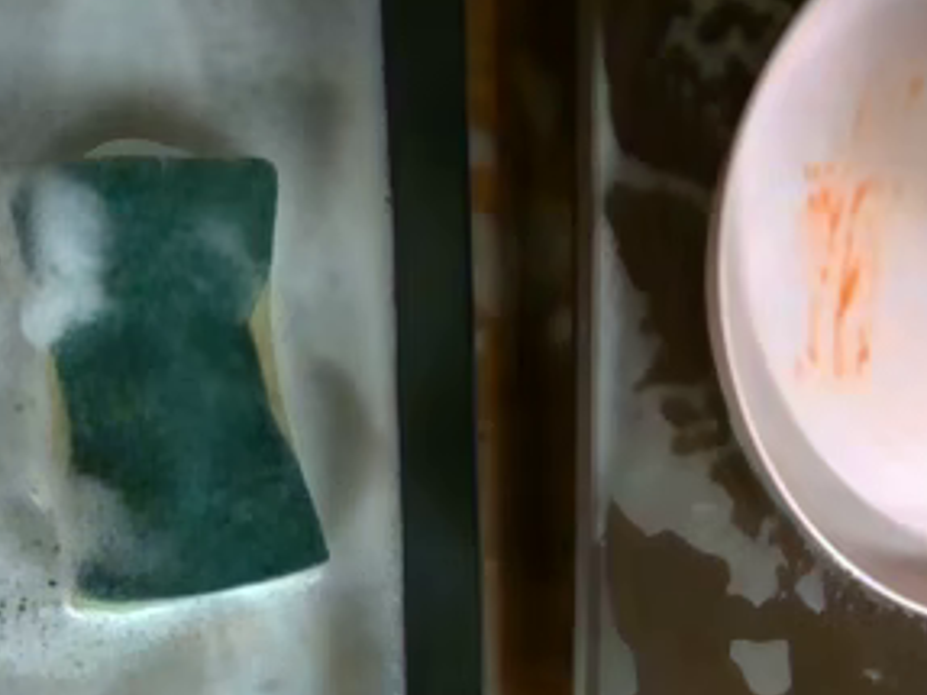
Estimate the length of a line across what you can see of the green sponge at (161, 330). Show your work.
Physical size ≈ 8.8 cm
Opposite edges: (138, 155), (197, 594)
Size in the image = sqrt((197 - 138)^2 + (594 - 155)^2) = 443 px
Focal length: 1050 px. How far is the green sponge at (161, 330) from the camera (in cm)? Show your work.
Depth = focal length * physical size / size in the image = 1050 * 8.8 / 443 = 20.9 cm
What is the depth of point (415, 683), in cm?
25.5
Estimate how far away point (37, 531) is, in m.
0.235
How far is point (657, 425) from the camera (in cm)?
26.9
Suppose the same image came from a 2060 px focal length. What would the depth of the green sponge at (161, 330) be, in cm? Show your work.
Depth = focal length * physical size / size in the image = 2060 * 8.8 / 443 = 40.9 cm
